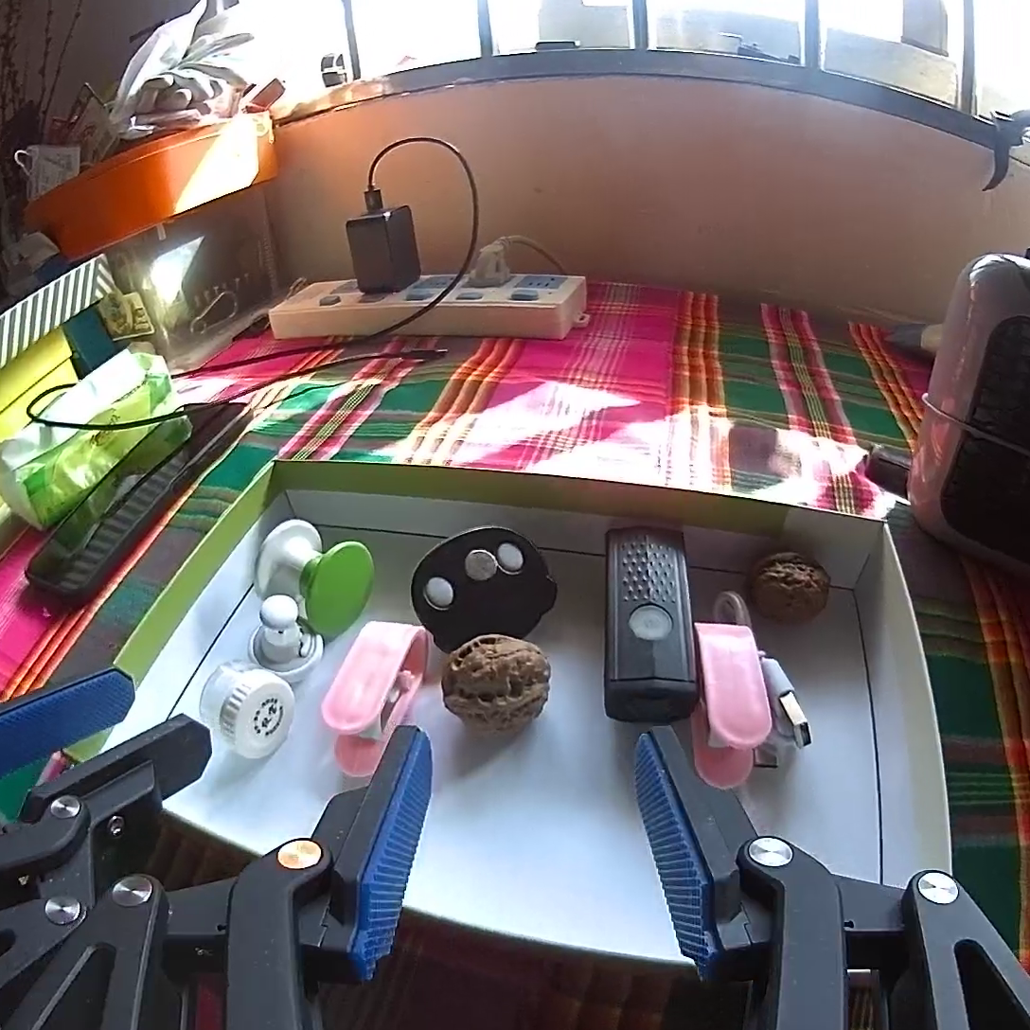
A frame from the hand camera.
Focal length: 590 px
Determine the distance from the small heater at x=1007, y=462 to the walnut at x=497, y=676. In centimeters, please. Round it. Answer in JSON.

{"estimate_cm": 21}

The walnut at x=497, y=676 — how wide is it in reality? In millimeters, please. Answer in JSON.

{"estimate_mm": 30}

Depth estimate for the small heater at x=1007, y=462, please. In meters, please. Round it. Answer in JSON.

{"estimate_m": 0.17}

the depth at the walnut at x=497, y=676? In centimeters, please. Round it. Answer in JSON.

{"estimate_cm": 16}

